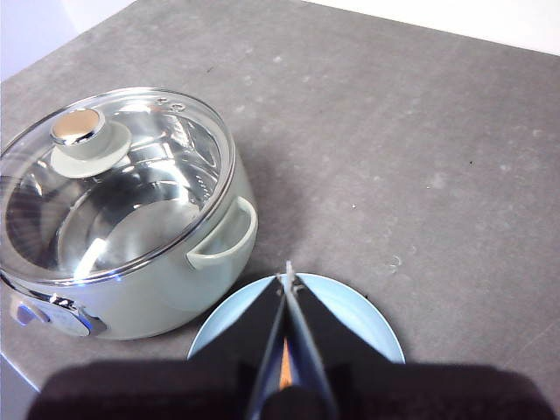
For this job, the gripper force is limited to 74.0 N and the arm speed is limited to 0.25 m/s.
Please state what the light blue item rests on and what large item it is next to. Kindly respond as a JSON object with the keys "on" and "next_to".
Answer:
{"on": "grey surface", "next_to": "pot with a transparent lid"}
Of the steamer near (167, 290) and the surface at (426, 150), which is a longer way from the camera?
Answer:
surface at (426, 150)
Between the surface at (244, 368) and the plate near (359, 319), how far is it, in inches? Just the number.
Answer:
13.7
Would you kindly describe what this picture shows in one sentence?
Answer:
A pot with a transparent lid stands on a grey surface beside a light blue plate holding an orange object that is partly hidden by a dark gripper.
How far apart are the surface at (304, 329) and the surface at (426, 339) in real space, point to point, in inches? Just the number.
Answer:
13.1
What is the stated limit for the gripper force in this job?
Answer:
The gripper force is limited to 74.0 N.
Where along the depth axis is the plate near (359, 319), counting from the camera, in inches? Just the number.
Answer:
15.4
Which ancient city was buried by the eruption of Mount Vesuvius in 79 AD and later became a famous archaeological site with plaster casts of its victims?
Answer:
The city was Pompeii.
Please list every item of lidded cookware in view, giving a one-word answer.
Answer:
Pot
